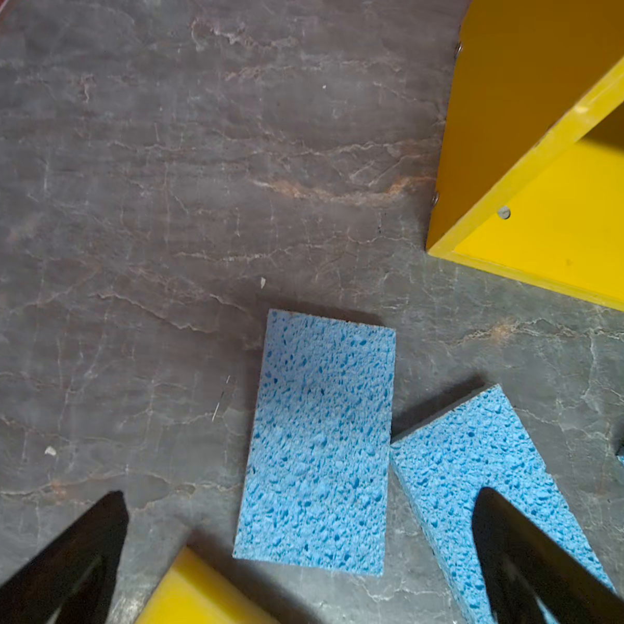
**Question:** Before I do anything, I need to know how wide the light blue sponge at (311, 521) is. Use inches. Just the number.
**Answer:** 2.9

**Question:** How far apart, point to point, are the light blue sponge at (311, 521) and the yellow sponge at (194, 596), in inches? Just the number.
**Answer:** 2.4

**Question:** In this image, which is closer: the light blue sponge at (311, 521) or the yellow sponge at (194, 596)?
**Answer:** yellow sponge

